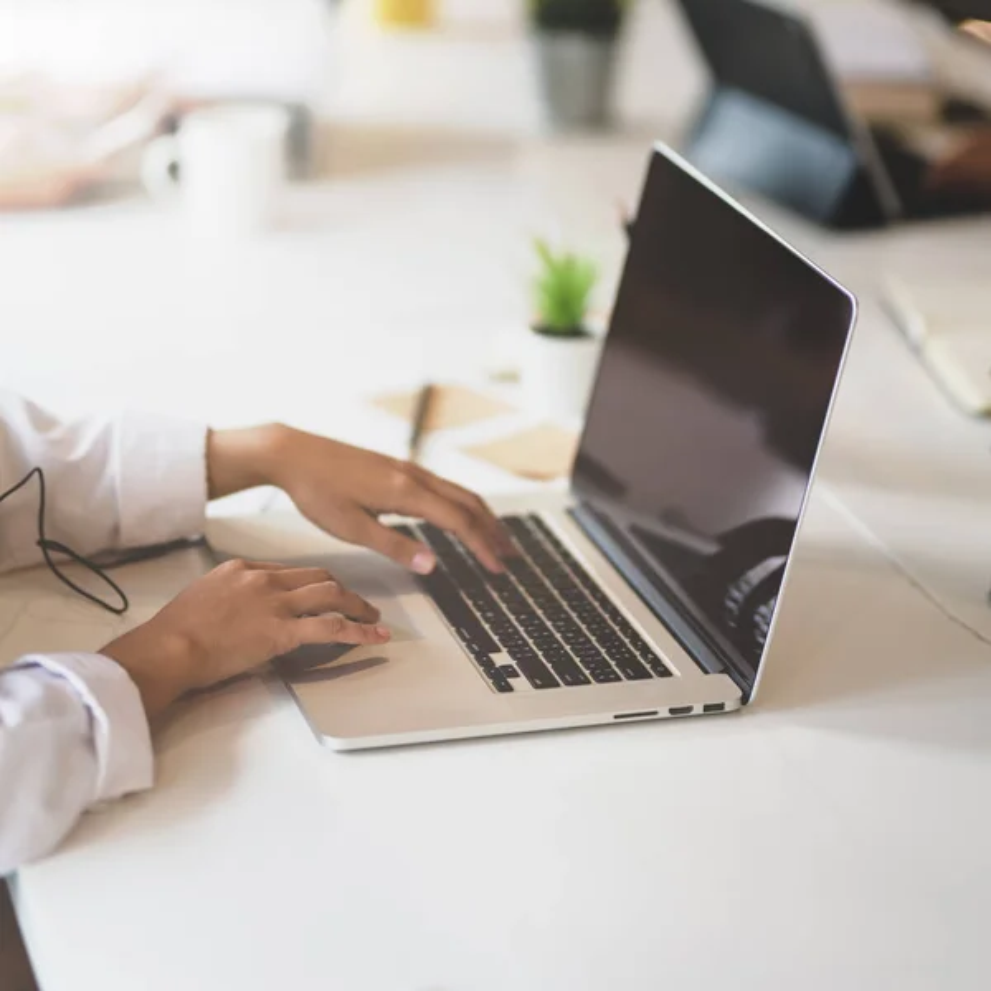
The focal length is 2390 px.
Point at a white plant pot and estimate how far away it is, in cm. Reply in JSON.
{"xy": [559, 374], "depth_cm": 172.1}
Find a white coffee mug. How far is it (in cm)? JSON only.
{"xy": [222, 167], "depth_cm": 206.5}
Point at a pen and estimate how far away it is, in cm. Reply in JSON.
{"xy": [420, 420], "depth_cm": 171.0}
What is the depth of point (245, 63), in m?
2.37
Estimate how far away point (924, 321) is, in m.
1.87
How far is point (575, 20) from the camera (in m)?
2.39
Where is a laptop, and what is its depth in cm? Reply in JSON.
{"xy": [626, 507], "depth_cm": 151.8}
